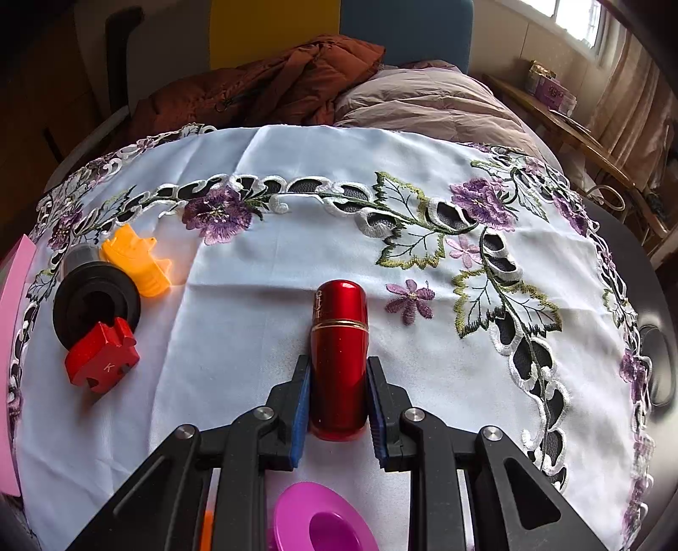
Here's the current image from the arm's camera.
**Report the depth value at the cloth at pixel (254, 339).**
12.6 cm

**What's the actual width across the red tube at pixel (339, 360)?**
2.3 cm

